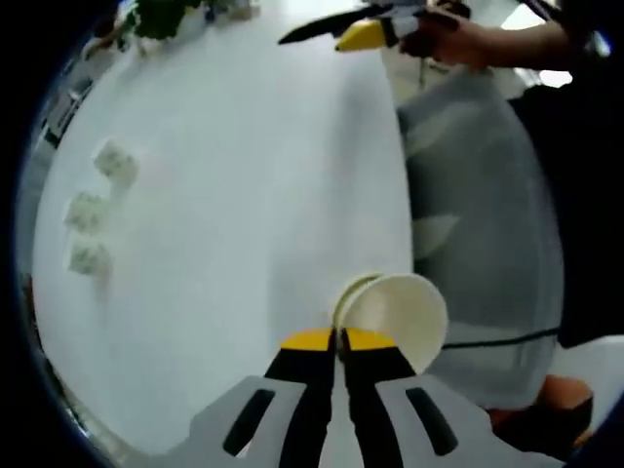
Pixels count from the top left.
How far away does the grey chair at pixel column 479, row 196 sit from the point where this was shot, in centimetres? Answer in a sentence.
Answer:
Its depth is about 22.2 cm.
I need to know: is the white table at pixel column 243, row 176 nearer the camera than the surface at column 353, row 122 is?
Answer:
yes
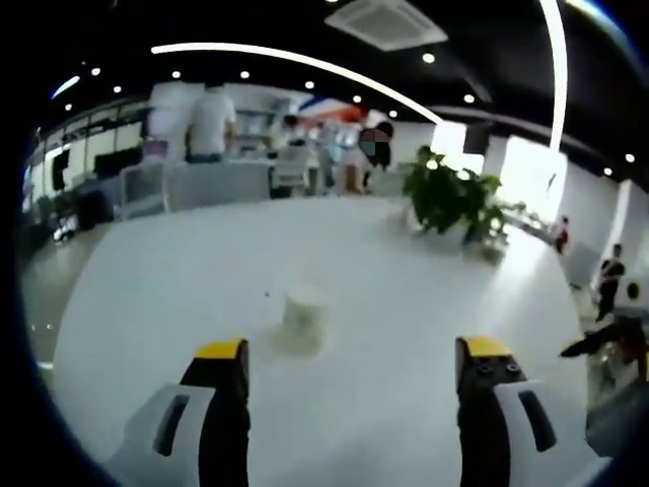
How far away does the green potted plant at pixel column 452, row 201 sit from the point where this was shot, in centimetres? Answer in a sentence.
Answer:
Its depth is about 56.0 cm.
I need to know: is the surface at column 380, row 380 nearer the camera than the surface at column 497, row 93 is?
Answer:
yes
